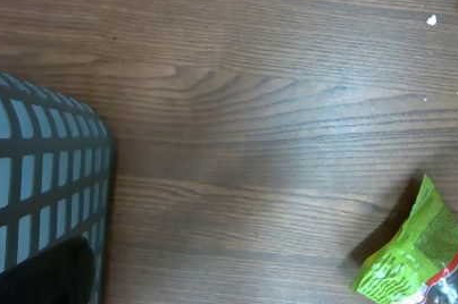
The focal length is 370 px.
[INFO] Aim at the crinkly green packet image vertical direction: Down
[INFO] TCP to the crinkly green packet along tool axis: 19 cm
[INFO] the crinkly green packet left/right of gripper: Right
